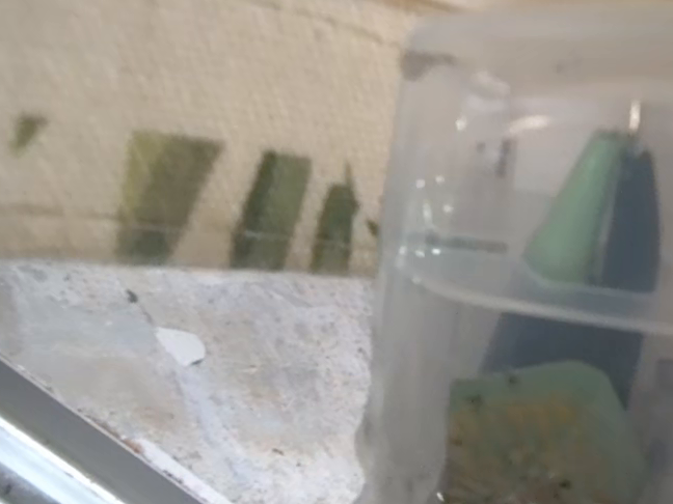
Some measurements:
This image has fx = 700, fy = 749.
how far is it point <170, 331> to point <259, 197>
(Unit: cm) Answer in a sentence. Measured in 3D, the distance from point <170, 331> to point <259, 197> is 3.1 cm.
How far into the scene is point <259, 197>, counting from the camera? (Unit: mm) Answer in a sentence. The range from the camera to point <259, 197> is 116 mm.
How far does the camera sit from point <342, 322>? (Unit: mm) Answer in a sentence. The estimated depth of point <342, 322> from the camera is 123 mm.
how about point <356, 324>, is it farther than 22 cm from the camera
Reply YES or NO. NO.
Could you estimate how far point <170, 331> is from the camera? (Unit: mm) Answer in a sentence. Point <170, 331> sits 133 mm from the camera.
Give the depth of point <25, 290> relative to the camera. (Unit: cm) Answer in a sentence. Point <25, 290> sits 13.7 cm from the camera.
